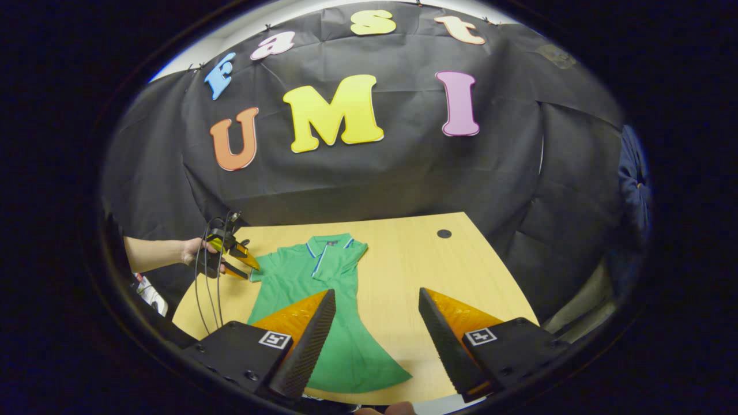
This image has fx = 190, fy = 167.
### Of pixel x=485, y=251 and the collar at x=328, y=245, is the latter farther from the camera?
Yes

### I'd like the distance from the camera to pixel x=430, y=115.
Around 21.6 inches

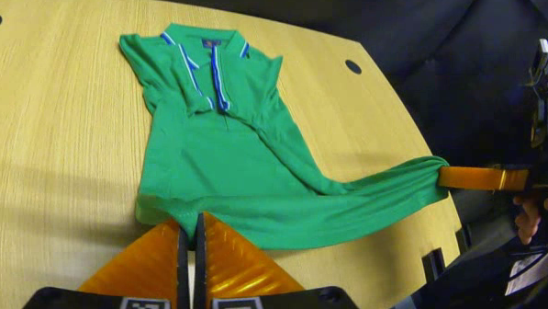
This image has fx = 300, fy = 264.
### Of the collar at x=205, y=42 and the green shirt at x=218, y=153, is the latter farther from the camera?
No

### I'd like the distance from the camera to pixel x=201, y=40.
Around 19.4 inches

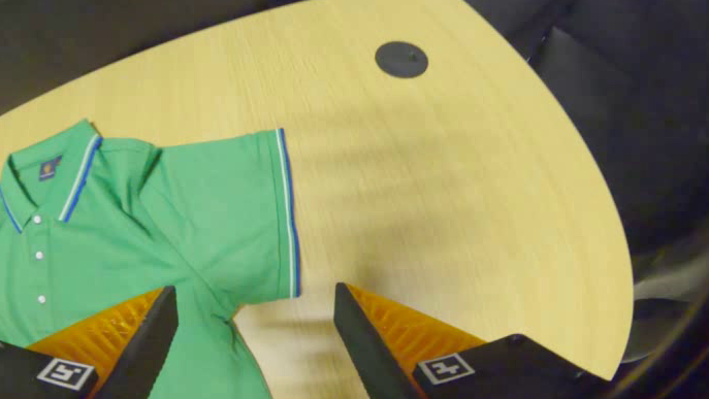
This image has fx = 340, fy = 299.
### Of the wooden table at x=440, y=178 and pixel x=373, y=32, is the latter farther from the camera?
Yes

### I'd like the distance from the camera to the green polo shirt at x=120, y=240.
Around 9.2 inches

